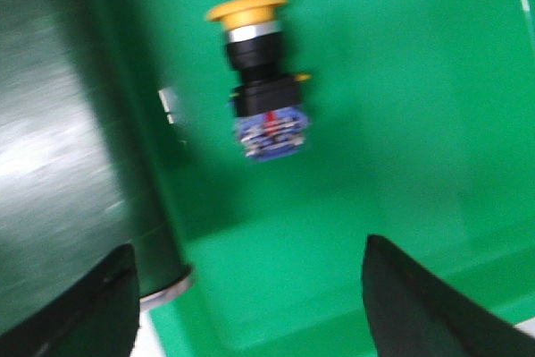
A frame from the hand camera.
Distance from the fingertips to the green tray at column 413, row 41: 18 centimetres.
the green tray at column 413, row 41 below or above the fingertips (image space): Above.
